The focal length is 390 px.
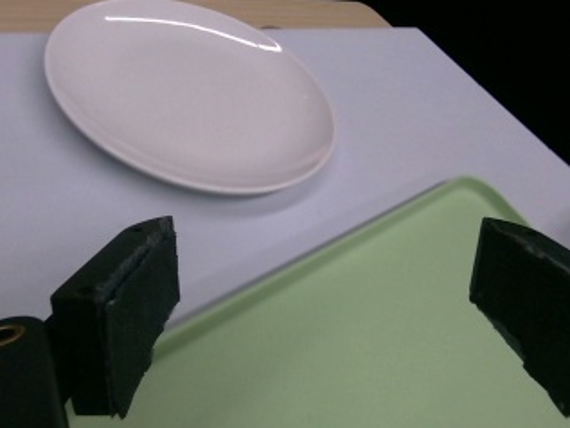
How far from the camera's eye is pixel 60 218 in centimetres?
20.1

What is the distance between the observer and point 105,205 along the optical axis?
215mm

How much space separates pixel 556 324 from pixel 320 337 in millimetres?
152

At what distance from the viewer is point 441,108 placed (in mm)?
444

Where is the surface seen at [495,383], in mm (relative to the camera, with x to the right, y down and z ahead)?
(132, 106, 240)

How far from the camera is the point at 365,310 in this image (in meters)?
0.23

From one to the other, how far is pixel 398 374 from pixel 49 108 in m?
0.26

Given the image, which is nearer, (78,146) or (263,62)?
(78,146)

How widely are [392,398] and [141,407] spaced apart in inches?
5.03

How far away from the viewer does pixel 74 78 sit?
10.07 inches

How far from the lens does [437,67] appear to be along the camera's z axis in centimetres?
51.0

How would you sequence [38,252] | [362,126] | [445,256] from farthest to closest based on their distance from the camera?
1. [362,126]
2. [445,256]
3. [38,252]

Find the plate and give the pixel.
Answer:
(189, 94)

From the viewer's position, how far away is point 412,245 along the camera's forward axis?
0.28m

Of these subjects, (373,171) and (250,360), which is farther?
(373,171)

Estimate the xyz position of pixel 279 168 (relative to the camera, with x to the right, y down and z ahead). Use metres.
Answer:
(-0.004, -0.033, 0.279)

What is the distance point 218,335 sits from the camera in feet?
0.63

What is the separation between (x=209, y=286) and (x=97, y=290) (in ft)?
0.49
